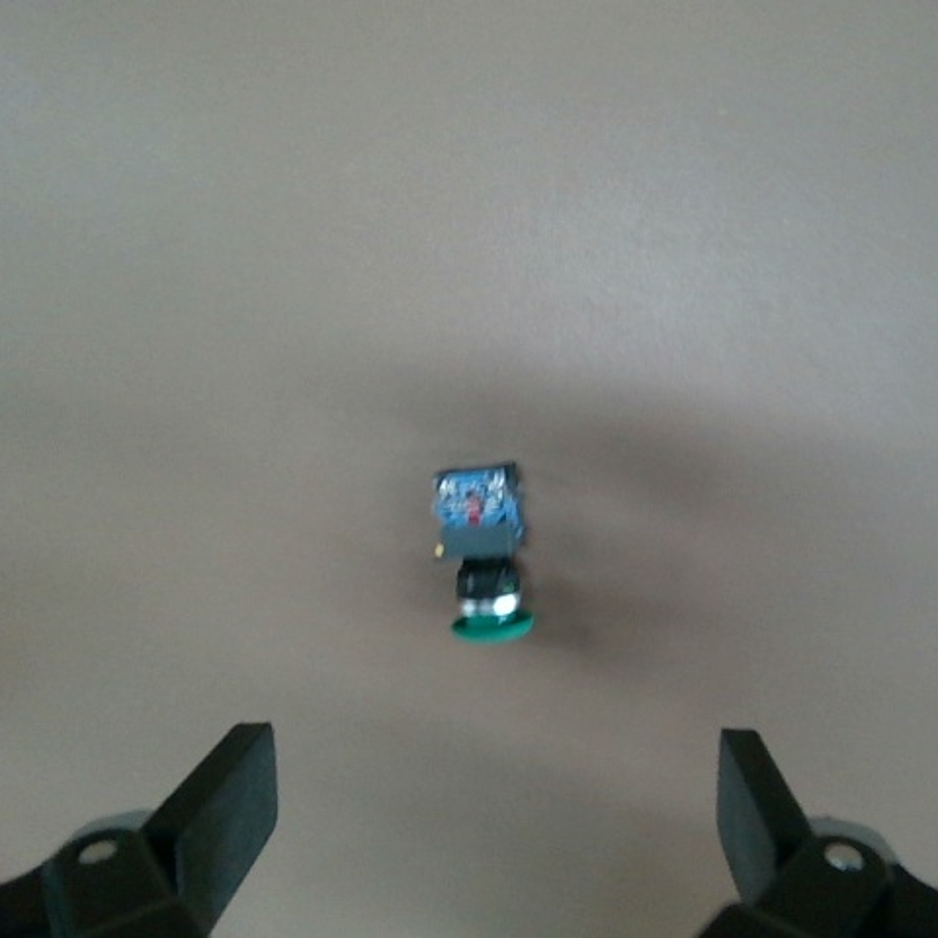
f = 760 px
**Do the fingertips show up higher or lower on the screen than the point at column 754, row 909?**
higher

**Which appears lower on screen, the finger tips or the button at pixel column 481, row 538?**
the finger tips

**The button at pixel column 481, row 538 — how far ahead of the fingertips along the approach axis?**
approx. 6.9 in

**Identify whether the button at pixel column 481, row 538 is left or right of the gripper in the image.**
left

